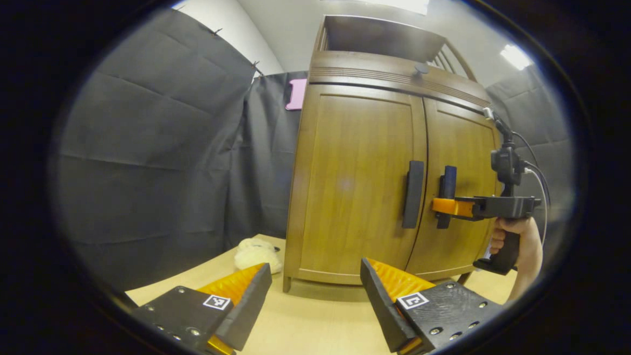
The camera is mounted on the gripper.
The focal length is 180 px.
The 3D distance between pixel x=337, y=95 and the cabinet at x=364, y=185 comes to 24 centimetres.
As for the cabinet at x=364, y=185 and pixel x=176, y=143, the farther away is pixel x=176, y=143.
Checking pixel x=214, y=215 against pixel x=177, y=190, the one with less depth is pixel x=177, y=190.
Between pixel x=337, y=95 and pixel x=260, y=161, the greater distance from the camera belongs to pixel x=260, y=161.
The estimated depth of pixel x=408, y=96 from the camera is 33 centimetres.
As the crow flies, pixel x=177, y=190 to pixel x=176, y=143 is 33 centimetres.
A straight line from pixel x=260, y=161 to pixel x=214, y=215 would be 58 centimetres long.
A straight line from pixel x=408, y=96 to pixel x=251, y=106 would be 115 centimetres long.
